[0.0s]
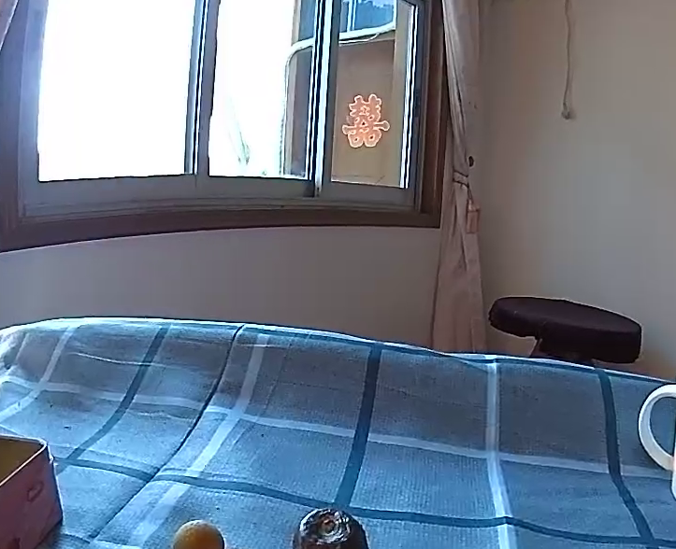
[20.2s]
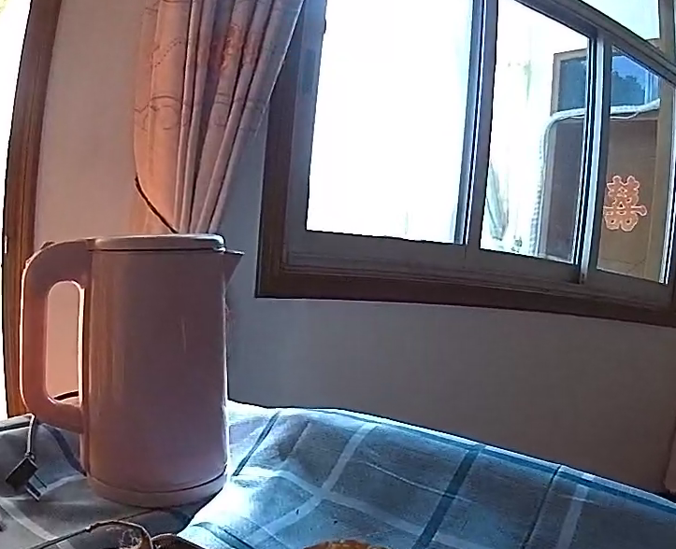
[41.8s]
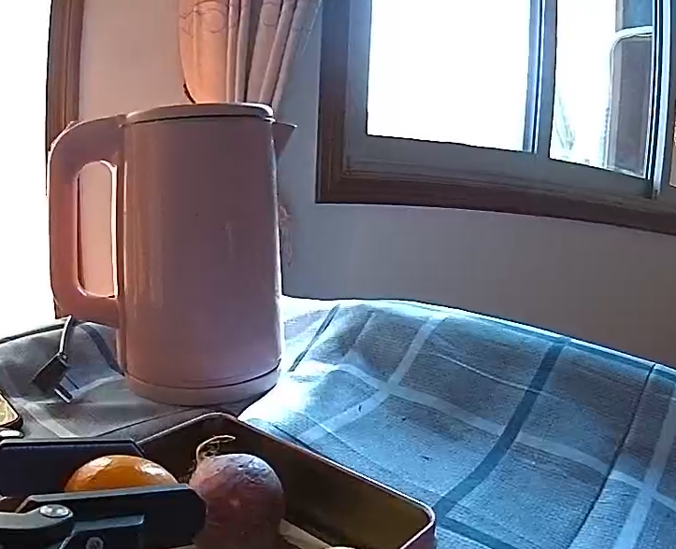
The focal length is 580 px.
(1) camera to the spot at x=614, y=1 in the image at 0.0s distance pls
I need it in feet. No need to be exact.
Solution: 7ft
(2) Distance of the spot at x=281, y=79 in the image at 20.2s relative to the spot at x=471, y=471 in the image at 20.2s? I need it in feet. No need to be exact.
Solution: 3ft
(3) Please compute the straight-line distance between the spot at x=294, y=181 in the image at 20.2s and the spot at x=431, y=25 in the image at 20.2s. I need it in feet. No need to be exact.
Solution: 2ft
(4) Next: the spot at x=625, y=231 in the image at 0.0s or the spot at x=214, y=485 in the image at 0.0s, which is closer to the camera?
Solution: the spot at x=214, y=485 in the image at 0.0s
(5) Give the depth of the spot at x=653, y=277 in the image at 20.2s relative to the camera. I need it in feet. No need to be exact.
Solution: 7ft
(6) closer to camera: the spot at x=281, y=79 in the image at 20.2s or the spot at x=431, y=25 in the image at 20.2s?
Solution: the spot at x=281, y=79 in the image at 20.2s
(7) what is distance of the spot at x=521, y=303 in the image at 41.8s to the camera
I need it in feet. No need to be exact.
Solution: 5ft
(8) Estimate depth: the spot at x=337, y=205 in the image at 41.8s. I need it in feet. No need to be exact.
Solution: 4ft
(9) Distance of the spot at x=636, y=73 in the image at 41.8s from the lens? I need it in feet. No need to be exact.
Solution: 5ft
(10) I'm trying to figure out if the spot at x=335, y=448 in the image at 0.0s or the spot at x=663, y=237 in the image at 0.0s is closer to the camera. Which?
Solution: the spot at x=335, y=448 in the image at 0.0s
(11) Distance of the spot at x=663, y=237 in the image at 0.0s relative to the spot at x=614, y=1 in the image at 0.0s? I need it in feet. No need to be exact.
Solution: 4ft
